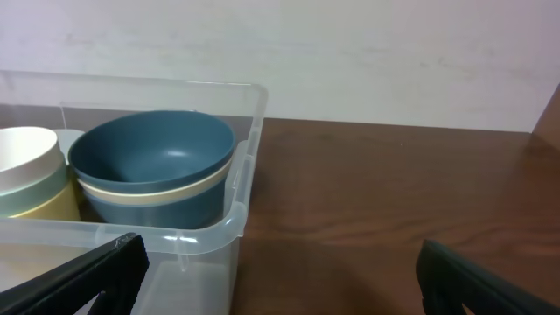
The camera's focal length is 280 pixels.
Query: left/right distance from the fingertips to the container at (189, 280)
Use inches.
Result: left by 2.3 inches
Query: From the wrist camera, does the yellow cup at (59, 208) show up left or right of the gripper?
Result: left
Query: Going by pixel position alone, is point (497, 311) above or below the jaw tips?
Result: below
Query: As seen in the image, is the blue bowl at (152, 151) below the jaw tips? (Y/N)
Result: N
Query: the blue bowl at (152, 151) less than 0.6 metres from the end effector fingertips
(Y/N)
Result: Y
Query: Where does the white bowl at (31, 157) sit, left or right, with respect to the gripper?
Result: left
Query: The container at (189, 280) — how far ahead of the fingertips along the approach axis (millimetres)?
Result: about 63 millimetres
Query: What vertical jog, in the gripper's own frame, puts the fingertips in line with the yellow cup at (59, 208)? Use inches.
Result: down by 3.0 inches
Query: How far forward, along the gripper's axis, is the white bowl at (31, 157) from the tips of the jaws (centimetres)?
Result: about 13.6 centimetres
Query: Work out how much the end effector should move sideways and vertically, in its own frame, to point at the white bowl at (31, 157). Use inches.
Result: left by 8.0 inches and down by 1.0 inches
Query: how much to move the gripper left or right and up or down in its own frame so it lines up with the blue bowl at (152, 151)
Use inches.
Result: left by 6.7 inches and down by 3.2 inches
